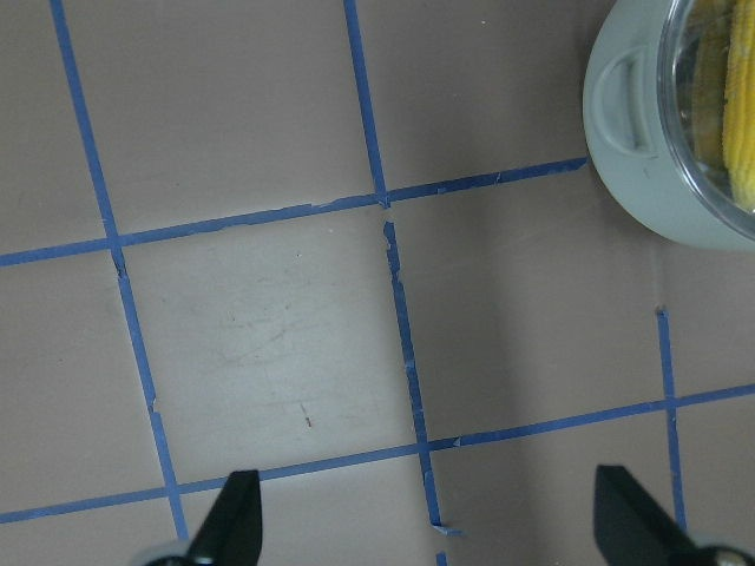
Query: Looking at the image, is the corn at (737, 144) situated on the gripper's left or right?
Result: right
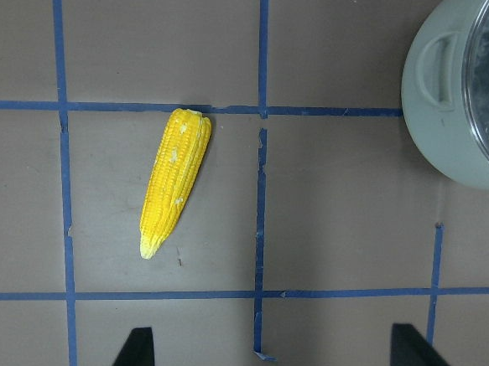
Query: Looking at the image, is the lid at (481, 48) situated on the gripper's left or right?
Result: right
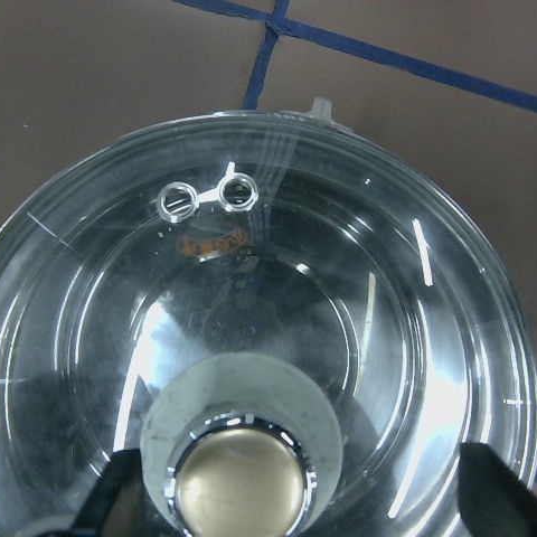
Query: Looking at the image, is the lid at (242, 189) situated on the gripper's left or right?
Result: left
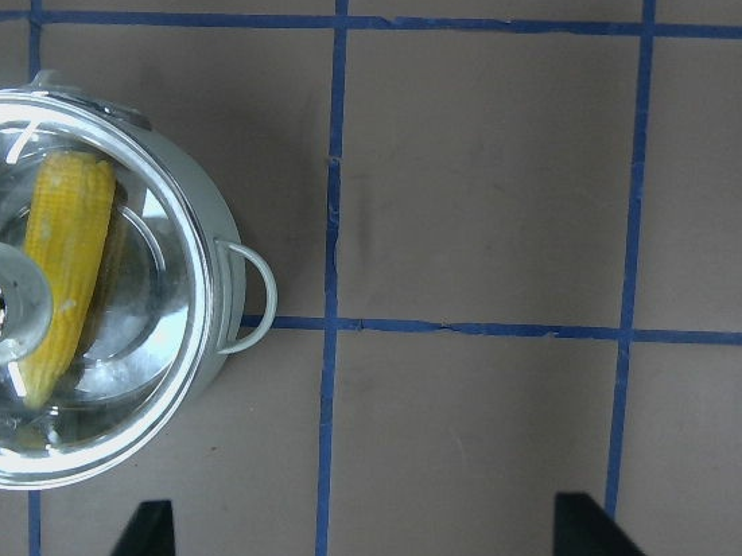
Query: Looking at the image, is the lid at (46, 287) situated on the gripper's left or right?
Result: left
